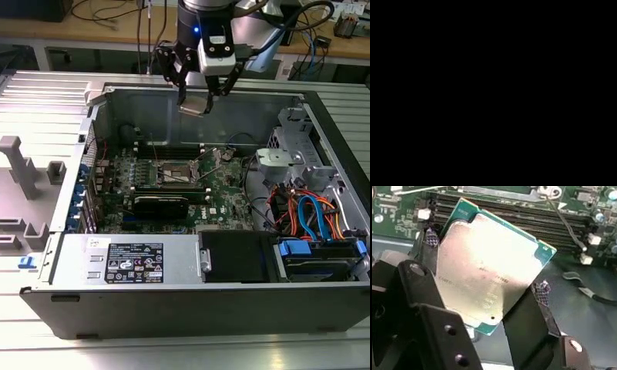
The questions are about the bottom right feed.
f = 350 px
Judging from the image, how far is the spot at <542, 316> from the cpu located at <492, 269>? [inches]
1.1 inches

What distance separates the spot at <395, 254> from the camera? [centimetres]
13.1 centimetres

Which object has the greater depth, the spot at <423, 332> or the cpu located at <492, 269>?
the cpu located at <492, 269>

